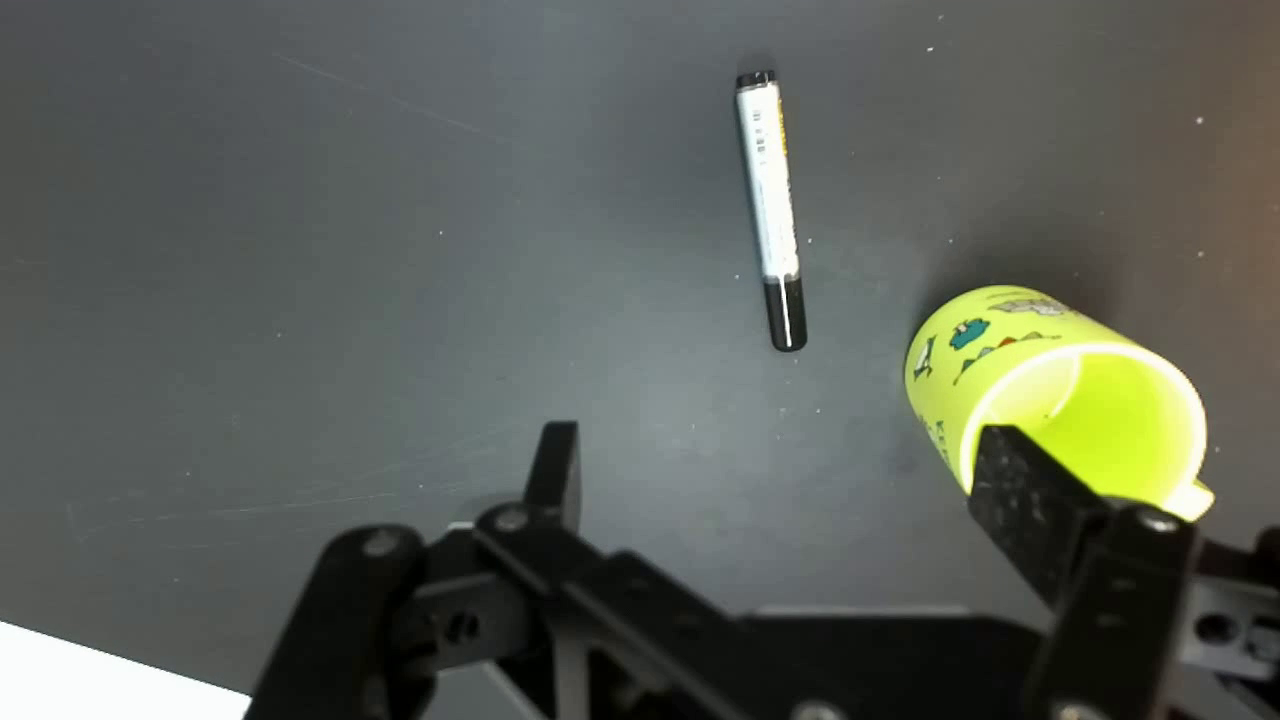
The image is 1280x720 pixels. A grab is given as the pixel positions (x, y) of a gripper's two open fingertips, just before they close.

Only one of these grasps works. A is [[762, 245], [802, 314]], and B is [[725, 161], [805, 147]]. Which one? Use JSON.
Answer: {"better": "B", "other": "too_narrow"}

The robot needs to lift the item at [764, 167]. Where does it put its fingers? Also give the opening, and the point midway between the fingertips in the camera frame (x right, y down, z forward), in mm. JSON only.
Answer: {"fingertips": [[732, 224], [814, 209]], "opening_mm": 39, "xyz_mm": [61, -69, 347]}

